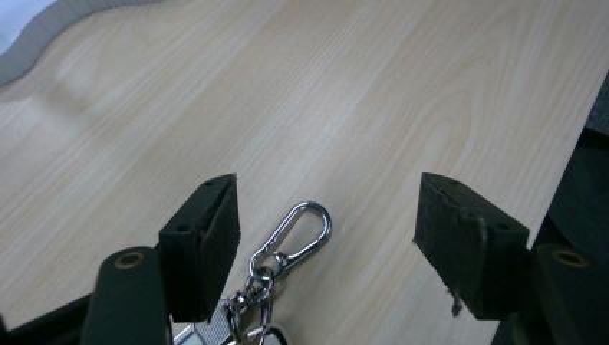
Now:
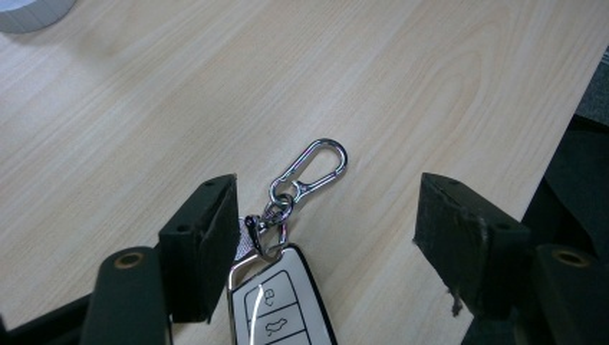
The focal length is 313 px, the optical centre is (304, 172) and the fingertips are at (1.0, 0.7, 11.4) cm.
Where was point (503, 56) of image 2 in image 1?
[494, 96]
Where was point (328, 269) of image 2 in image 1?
out of view
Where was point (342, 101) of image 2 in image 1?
[325, 155]
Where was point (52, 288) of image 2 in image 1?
out of view
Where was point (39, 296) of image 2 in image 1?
out of view
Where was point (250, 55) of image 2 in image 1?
[227, 105]
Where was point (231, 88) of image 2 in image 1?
[208, 144]
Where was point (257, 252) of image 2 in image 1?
[235, 338]
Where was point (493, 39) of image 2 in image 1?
[483, 77]
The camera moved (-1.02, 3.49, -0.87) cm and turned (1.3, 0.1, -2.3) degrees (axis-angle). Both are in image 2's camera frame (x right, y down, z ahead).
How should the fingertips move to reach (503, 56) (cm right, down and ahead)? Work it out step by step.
In image 1: (494, 96)
Lens distortion: small
Without the rotation = (494, 96) rotated by (-1.3, -0.1, 2.3) degrees = (495, 111)
Shift in y = 111 − 56 = 55 px
Pixels from centre = 111 − 172 = -61 px
Depth = (focal length × move down − pixels from centre × move ahead) ÷ shift = (313 × 3.49 − (-61) × (-0.87)) ÷ 55 = (1092.37 − 53.07) ÷ 55 = 1039.3 ÷ 55 = 18.9 cm
Right of the camera ≈ 12.2 cm
Down from the camera ≈ -7.1 cm
Offset = (right, down, depth) − fingertips = (12.2, -7.1, 18.9) − (1.0, 0.7, 11.4) = (11.2, -7.8, 7.5) cm
Would closing now pinch that exact spot? no
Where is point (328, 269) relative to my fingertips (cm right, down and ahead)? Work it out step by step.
In image 1: out of view, so can't triangulate
Estimated depth ≈ 14.0 cm
Right of the camera = (x − centre x) × depth ÷ focal length = (328 − 304) × 14.0 ÷ 313 = 1.1 cm
Down from the camera = (y − centre y) × depth ÷ focal length = (269 − 172) × 14.0 ÷ 313 = 4.3 cm
Offset = (right, down, depth) − fingertips = (1.1, 4.3, 14.0) − (1.0, 0.7, 11.4) = (0.1, 3.6, 2.6) cm
Would closing now pinch that exact spot? no
